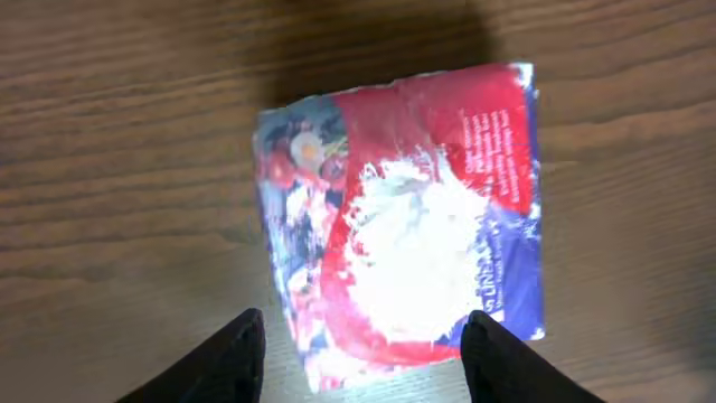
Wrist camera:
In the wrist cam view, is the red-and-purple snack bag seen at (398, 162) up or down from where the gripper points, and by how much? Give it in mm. 25 mm up
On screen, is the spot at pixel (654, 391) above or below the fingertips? below
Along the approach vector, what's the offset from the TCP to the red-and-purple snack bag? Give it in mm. 58 mm
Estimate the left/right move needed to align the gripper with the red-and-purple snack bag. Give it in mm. 15 mm to the right
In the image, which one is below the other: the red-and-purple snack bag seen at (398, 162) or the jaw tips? the jaw tips
